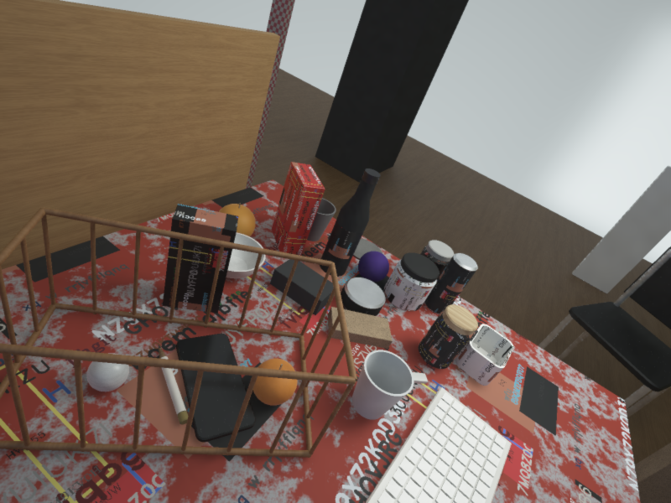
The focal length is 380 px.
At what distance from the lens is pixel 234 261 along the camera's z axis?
73.4cm

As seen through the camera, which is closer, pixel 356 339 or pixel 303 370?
pixel 303 370

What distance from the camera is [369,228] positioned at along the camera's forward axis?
270.4 cm

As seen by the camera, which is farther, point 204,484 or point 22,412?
point 204,484

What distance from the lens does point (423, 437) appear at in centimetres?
55.1

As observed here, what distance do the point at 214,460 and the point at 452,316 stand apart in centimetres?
41.4

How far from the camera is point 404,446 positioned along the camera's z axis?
0.533 m

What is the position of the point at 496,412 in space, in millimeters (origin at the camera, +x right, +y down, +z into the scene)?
(274, 276, 656)

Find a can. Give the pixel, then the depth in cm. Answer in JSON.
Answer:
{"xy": [451, 282], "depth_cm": 77.1}

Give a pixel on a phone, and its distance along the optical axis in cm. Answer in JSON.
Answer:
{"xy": [214, 388], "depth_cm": 51.4}

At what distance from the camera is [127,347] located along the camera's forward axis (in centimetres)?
52.7

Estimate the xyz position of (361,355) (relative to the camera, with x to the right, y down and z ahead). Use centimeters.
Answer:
(4.5, 17.8, 65.9)

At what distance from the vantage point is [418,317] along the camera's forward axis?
0.792 m

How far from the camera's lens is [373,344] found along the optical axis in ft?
2.233

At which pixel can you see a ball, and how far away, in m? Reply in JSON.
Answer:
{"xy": [106, 375], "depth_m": 0.450}

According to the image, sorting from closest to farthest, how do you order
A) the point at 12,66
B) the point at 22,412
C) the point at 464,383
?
the point at 22,412 < the point at 12,66 < the point at 464,383

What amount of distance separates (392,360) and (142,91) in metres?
0.635

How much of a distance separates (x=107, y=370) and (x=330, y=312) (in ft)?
1.161

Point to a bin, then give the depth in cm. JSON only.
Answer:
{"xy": [488, 348], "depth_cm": 76.8}

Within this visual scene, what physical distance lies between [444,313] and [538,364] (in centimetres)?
30.4

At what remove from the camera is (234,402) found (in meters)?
0.507
